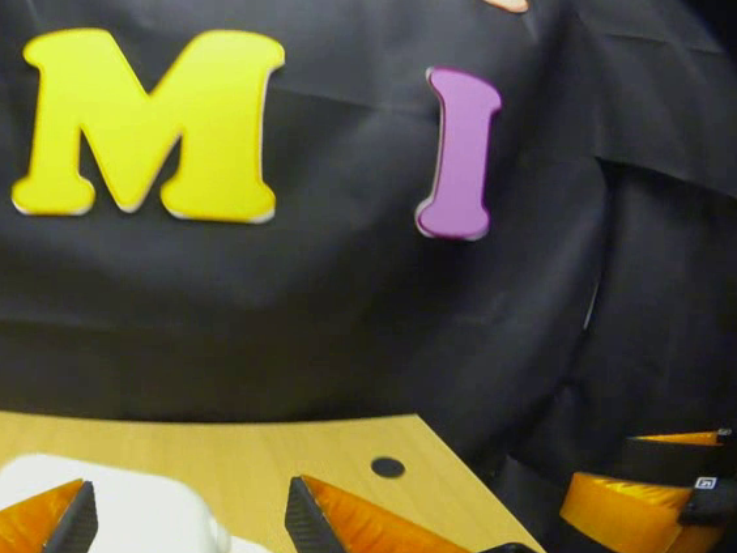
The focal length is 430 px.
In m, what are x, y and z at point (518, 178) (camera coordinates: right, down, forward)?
(0.286, -0.196, 0.712)

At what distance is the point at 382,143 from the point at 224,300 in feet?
1.129

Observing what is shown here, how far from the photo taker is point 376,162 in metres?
0.594

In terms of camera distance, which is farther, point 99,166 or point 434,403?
point 434,403

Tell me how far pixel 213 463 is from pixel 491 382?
1.831 feet

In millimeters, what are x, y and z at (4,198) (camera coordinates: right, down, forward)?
(-447, -133, 376)

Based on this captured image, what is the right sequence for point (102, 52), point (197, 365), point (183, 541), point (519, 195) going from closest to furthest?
point (183, 541) → point (102, 52) → point (197, 365) → point (519, 195)

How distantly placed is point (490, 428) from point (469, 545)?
1.400ft

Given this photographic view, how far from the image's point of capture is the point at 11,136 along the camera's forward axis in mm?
364

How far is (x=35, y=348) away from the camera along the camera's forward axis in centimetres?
43.5

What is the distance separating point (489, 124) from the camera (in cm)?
66.5

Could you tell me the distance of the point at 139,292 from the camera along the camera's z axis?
0.484 metres

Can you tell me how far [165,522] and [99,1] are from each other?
2.253 feet

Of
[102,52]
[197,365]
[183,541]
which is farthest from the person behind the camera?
[197,365]

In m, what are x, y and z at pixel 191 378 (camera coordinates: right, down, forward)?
(-0.252, 0.171, 0.552)

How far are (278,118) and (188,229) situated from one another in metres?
0.211

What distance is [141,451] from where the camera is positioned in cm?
46.6

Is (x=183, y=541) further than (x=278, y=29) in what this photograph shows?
No

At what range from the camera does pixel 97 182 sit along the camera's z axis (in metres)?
0.430

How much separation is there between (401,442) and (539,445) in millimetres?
469

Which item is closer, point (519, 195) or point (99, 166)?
point (99, 166)

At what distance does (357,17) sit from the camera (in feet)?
1.751

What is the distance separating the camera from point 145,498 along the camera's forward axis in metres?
0.227
